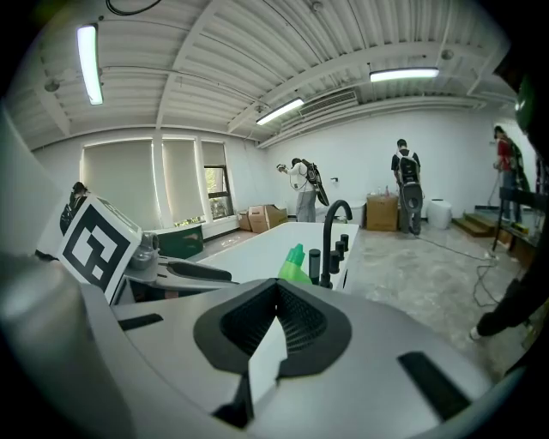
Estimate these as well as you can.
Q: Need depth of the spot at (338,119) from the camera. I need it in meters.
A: approx. 2.41 metres
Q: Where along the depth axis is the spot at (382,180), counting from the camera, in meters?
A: approx. 2.28 metres
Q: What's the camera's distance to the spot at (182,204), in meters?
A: approx. 2.41 metres
